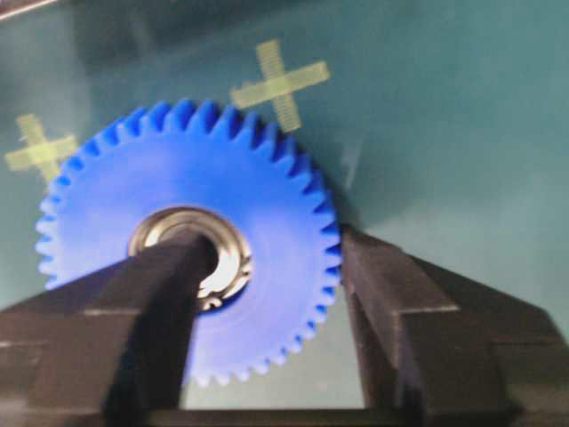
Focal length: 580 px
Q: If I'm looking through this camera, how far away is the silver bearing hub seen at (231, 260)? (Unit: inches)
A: about 6.3 in
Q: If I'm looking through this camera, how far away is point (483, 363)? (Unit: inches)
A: about 3.1 in
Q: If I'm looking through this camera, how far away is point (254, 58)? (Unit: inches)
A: about 6.1 in
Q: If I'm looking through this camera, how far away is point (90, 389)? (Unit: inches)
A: about 3.1 in
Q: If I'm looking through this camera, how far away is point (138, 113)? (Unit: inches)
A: about 6.1 in
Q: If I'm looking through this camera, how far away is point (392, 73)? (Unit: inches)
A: about 6.1 in
